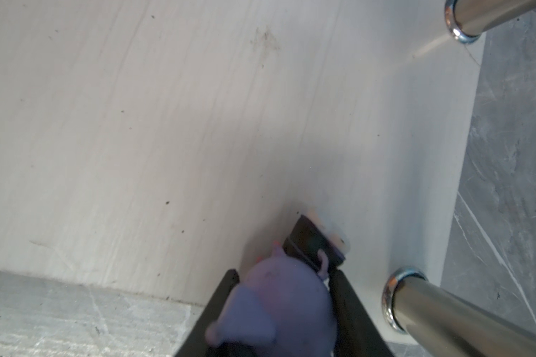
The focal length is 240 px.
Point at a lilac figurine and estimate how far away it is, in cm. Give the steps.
Location: (277, 315)
Edge pixels: (224, 304), (332, 304)
Size in pixels = 332 − 224 = 108 px
Physical size ≈ 3.3 cm
Distance = focal length × physical size ÷ size in pixels = 240 × 3.3 ÷ 108 = 7.3 cm
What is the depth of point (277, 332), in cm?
6.7
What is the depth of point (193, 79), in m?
0.101
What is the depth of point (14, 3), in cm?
8.5
